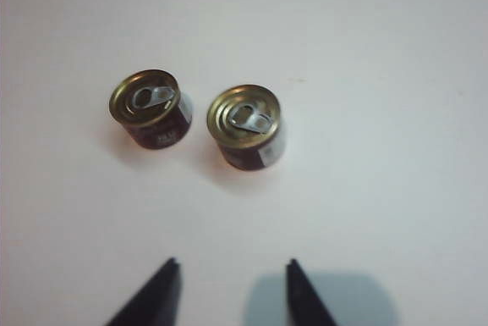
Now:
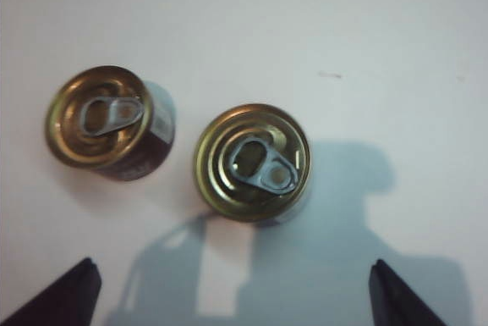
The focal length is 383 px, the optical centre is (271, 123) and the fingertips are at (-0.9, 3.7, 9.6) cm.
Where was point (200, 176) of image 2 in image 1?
[210, 124]
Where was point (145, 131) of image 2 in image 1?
[175, 106]
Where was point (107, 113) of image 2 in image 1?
[151, 96]
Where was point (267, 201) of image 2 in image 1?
[252, 137]
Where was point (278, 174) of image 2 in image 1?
[260, 122]
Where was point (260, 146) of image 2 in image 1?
[250, 108]
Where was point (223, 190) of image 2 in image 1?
[225, 131]
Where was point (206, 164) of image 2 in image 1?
[215, 117]
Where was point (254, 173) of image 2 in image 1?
[245, 122]
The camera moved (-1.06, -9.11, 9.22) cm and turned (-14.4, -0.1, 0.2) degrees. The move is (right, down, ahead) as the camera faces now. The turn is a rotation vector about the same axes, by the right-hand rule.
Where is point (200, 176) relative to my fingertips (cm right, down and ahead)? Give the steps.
Same point in image 1: (210, 124)
Lens distortion: small
Corrected for the turn = (210, 124) rotated by (14.4, 0.1, -0.2) degrees = (209, 26)
Parallax in y = 26 - 176 = -150 px
Pixels from centre = 26 - 123 = -97 px
Depth = (focal length × move down - pixels from centre × move ahead) / parallax = (383 × (-9.11) - (-97) × 9.22) / (-150) = (-3489.13 - (-894.34)) / (-150) = -2594.79 / (-150) = 17.3 cm
Right of the camera = (x - centre x) × depth / focal length = (200 - 271) × 17.3 / 383 = -3.2 cm
Down from the camera = (y - centre y) × depth / focal length = (176 - 123) × 17.3 / 383 = 2.4 cm
From the fingertips = (right, down, depth) - fingertips = (-3.2, 2.4, 17.3) - (-0.9, 3.7, 9.6) = (-2.3, -1.3, 7.7) cm
Between the fingers? no
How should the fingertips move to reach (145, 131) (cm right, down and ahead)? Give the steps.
Same point in image 1: (175, 106)
Lens distortion: small
Corrected for the turn = (175, 106) rotated by (14.4, 0.1, -0.2) degrees = (171, 7)
Parallax in y = 7 - 131 = -124 px
Pixels from centre = 7 - 123 = -116 px
Depth = (focal length × move down - pixels from centre × move ahead) / parallax = (383 × (-9.11) - (-116) × 9.22) / (-124) = (-3489.13 - (-1069.52)) / (-124) = -2419.61 / (-124) = 19.5 cm
Right of the camera = (x - centre x) × depth / focal length = (145 - 271) × 19.5 / 383 = -6.4 cm
Down from the camera = (y - centre y) × depth / focal length = (131 - 123) × 19.5 / 383 = 0.4 cm
From the fingertips = (right, down, depth) - fingertips = (-6.4, 0.4, 19.5) - (-0.9, 3.7, 9.6) = (-5.5, -3.3, 9.9) cm
Between the fingers? no
